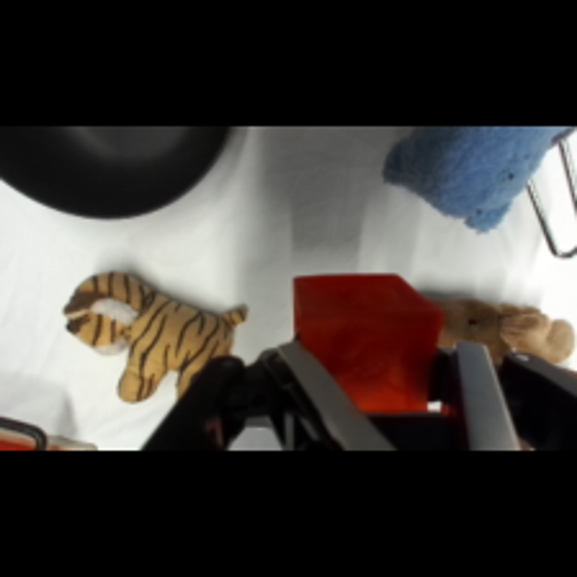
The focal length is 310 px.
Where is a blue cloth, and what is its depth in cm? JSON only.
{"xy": [482, 171], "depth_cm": 16.8}
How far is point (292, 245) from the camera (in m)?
0.271
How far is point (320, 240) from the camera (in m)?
0.270
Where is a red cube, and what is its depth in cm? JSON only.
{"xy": [364, 338], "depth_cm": 12.0}
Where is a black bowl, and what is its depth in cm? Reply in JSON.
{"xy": [109, 166], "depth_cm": 23.8}
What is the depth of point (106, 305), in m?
0.228
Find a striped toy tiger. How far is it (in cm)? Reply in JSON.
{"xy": [145, 331], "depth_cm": 23.8}
